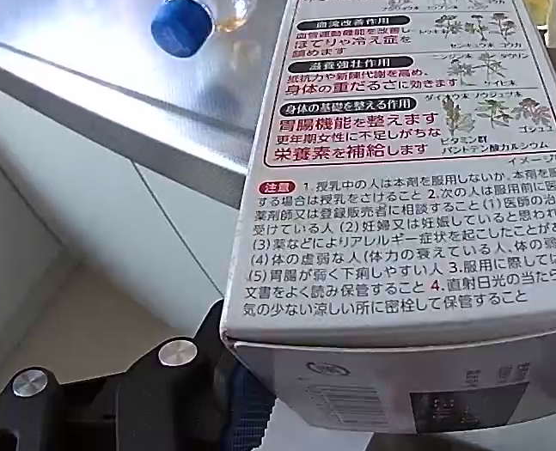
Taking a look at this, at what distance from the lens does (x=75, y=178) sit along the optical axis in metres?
0.57

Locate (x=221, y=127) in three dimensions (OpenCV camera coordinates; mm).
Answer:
(-28, -45, 249)

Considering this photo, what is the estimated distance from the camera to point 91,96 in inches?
11.74

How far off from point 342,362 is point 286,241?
20mm

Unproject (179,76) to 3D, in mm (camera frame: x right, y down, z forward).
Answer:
(-58, -80, 286)

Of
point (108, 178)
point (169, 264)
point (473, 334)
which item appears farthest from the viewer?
point (169, 264)

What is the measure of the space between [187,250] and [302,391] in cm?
40.8

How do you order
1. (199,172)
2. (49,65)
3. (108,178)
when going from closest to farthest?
1. (199,172)
2. (49,65)
3. (108,178)

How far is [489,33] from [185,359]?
0.278ft

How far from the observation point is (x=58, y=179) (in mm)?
659

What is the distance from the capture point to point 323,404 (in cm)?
9.6

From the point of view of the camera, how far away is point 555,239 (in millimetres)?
68

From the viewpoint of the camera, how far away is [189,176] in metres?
0.26

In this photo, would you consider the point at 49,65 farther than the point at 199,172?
Yes

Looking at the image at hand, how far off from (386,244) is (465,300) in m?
0.01

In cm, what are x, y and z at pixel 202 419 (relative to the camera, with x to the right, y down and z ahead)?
(-1.3, 3.0, 7.7)

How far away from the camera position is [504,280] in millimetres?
67

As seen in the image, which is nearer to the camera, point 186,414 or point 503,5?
point 186,414

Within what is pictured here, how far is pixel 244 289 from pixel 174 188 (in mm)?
311

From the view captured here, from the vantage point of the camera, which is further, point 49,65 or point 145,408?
point 49,65

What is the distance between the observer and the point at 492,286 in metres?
0.07

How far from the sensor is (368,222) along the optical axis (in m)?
0.08
